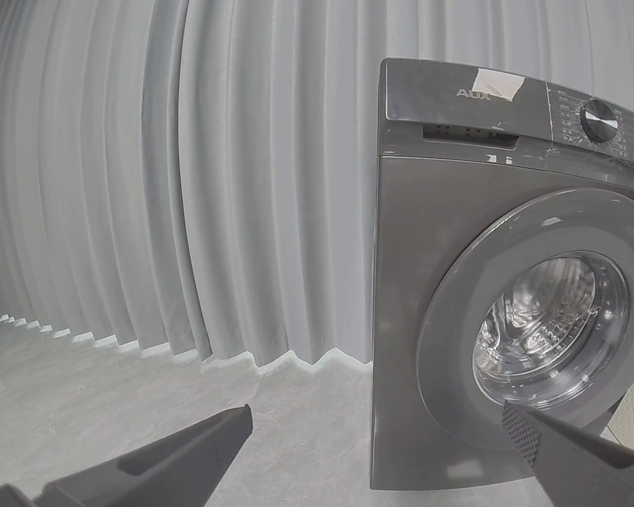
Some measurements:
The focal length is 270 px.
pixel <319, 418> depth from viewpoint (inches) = 30
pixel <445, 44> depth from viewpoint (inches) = 27
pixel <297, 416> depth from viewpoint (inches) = 30
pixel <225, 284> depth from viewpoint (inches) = 40
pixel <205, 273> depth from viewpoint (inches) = 38
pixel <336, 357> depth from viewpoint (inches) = 42
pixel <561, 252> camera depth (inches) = 10
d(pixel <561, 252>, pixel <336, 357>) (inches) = 37
